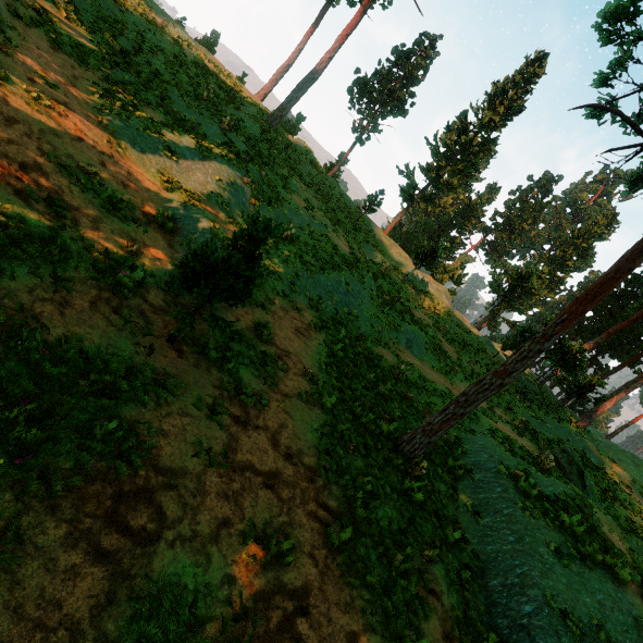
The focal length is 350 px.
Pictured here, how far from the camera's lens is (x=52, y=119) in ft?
32.9

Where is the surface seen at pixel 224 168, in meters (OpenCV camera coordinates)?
(-4.19, -6.68, 15.35)

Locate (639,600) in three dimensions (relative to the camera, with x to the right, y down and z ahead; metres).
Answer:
(8.49, 7.43, 8.97)

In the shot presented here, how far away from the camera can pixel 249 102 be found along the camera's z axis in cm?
2730

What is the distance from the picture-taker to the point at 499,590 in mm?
8608

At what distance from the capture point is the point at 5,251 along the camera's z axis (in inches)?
251

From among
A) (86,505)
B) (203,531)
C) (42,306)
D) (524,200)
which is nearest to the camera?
(86,505)

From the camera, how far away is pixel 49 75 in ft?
37.7

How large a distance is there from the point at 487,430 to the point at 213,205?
1564cm

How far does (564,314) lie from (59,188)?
43.1ft

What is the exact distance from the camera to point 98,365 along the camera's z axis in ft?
20.6

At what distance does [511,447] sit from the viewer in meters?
14.4

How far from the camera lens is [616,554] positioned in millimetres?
10423

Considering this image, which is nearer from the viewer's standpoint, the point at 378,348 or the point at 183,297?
the point at 183,297

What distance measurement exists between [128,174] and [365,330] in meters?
11.5

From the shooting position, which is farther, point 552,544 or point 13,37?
point 13,37

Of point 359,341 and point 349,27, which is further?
point 349,27

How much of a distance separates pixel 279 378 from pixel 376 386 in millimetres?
4751

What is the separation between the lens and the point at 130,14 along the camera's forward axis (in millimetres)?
19880

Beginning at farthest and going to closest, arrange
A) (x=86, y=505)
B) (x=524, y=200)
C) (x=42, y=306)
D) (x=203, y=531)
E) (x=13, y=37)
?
(x=524, y=200)
(x=13, y=37)
(x=42, y=306)
(x=203, y=531)
(x=86, y=505)

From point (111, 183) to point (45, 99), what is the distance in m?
2.90

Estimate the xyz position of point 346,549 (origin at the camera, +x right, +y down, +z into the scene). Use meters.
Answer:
(0.54, 4.79, 7.25)

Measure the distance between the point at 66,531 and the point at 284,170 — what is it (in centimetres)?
2231
